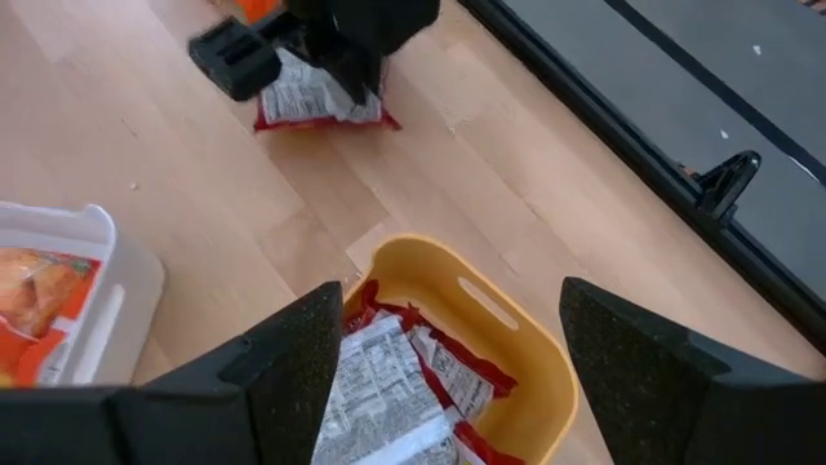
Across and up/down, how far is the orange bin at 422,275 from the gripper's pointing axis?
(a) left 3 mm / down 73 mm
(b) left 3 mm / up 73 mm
(a) left 3 mm / down 73 mm
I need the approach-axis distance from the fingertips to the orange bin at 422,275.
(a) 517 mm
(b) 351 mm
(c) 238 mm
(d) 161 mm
(d) 161 mm
